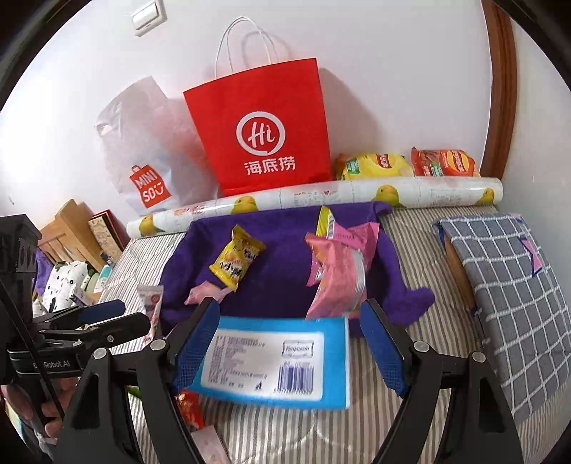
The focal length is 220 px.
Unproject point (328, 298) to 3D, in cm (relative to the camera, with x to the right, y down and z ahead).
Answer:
(3.5, 5.0, 19.5)

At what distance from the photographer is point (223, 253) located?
30.8 cm

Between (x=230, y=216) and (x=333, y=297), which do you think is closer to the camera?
(x=333, y=297)

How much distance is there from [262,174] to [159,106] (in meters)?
0.254

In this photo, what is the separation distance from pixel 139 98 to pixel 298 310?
0.445 metres

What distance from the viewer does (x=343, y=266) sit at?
209 millimetres

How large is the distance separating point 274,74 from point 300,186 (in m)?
0.196

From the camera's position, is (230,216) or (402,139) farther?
(402,139)

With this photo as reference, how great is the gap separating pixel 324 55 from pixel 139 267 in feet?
1.913

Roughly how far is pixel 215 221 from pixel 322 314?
0.278 metres

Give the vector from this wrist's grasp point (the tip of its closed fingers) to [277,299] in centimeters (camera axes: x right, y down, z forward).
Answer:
(-1.8, 4.0, 15.8)

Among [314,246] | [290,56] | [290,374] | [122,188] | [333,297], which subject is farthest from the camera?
[122,188]

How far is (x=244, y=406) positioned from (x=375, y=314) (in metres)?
0.202

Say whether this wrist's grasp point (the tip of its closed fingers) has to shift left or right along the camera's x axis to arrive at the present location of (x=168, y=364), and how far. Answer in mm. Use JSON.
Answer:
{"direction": "left", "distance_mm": 46}

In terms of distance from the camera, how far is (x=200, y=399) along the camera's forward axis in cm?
20.0

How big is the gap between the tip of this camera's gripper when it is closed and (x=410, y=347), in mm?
75

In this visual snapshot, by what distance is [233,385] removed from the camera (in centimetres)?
16.4

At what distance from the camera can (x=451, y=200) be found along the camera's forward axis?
331 millimetres

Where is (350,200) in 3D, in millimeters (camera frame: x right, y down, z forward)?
(101, -72, 355)

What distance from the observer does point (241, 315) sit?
0.278m

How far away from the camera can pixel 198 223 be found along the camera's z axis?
15.42 inches

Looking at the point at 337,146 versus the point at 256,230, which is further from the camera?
the point at 337,146

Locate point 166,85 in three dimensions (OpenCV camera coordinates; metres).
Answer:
(-0.281, -0.356, 0.344)

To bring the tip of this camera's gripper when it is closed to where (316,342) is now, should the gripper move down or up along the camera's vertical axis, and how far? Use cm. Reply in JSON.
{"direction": "down", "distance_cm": 5.3}

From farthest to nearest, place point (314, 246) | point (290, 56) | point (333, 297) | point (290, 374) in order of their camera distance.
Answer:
point (290, 56)
point (314, 246)
point (333, 297)
point (290, 374)

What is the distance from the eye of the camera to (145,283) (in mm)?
358

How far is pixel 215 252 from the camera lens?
0.375 meters
